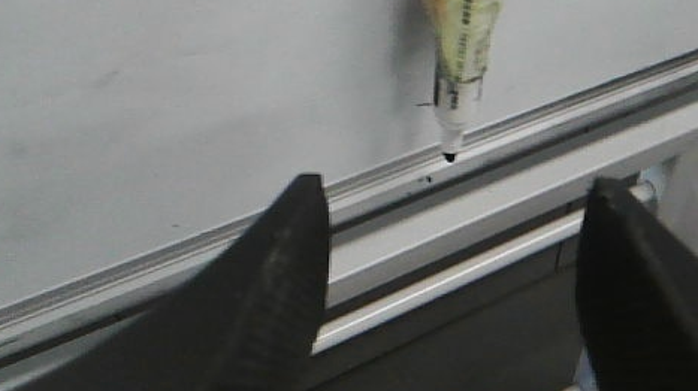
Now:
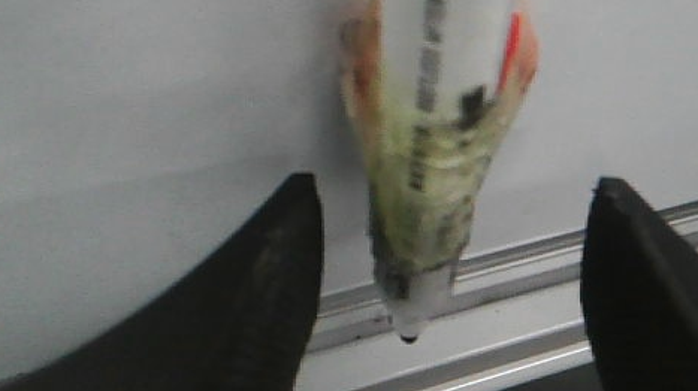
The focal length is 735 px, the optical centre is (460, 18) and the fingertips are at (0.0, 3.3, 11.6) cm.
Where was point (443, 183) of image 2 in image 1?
[479, 17]
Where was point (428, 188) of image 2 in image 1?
[471, 22]
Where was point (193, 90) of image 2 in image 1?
out of view
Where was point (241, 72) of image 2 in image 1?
out of view
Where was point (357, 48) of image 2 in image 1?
out of view
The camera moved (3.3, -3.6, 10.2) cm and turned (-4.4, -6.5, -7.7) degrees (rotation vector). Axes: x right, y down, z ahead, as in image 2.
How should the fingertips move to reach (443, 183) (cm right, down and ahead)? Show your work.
In image 1: (479, 17)
Lens distortion: small
With the camera's turn undone = (479, 17) rotated by (4.4, 6.5, 7.7) degrees = (567, -31)
Disparity in y = -31 - 183 = -214 px
Pixels from centre = -31 - 18 = -49 px
Depth = (focal length × move down - pixels from centre × move ahead) / disparity = (735 × (-3.6) - (-49) × 10.2) / (-214) = (-2646 - (-499.8)) / (-214) = -2146.2 / (-214) = 10.0 cm
Right of the camera = (x - centre x) × depth / focal length = (443 - 460) × 10.0 / 735 = -0.2 cm
Down from the camera = (y - centre y) × depth / focal length = (183 - 18) × 10.0 / 735 = 2.2 cm
Offset = (right, down, depth) - fingertips = (-0.2, 2.2, 10.0) - (0.0, 3.3, 11.6) = (-0.2, -1.1, -1.6) cm
Between the fingers? maybe
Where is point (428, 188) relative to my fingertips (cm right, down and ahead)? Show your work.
In image 1: (471, 22)
Lens distortion: small
With the camera's turn undone = (471, 22) rotated by (4.4, 6.5, 7.7) degrees = (558, -28)
Disparity in y = -28 - 188 = -216 px
Pixels from centre = -28 - 18 = -46 px
Depth = (focal length × move down - pixels from centre × move ahead) / disparity = (735 × (-3.6) - (-46) × 10.2) / (-216) = (-2646 - (-469.2)) / (-216) = -2176.8 / (-216) = 10.1 cm
Right of the camera = (x - centre x) × depth / focal length = (428 - 460) × 10.1 / 735 = -0.4 cm
Down from the camera = (y - centre y) × depth / focal length = (188 - 18) × 10.1 / 735 = 2.3 cm
Offset = (right, down, depth) - fingertips = (-0.4, 2.3, 10.1) - (0.0, 3.3, 11.6) = (-0.4, -1.0, -1.5) cm
Between the fingers? maybe
